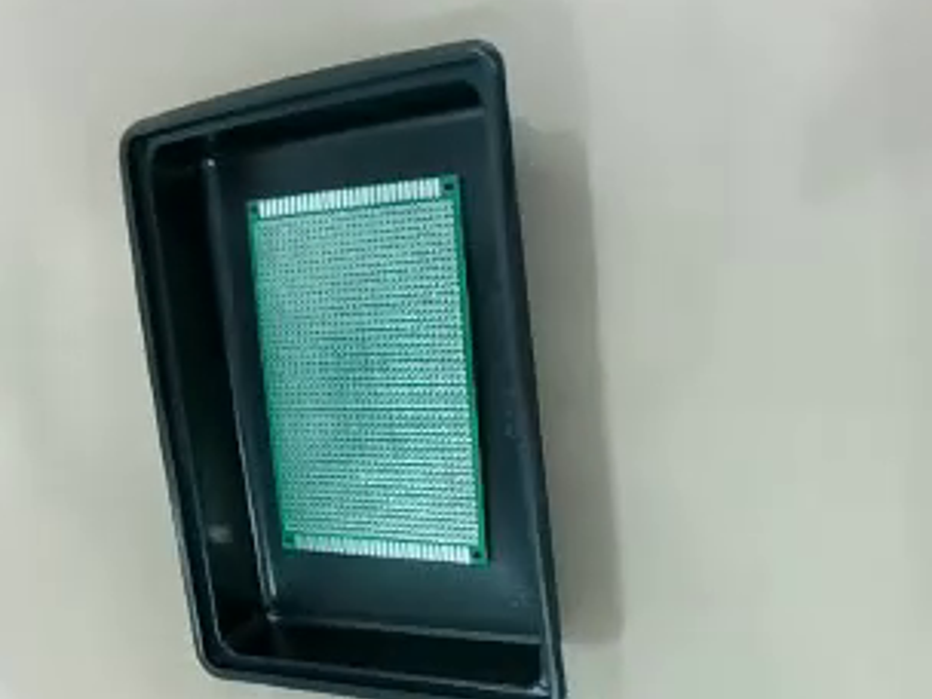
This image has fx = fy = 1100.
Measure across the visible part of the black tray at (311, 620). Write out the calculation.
Physical size ≈ 18.9 cm
Opposite edges: (309, 77), (371, 697)
Size in the image = √((371 − 309)² + (697 − 77)²) = 623 px
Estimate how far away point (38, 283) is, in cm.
40.6
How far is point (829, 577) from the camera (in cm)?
29.5
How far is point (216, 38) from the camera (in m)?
0.344
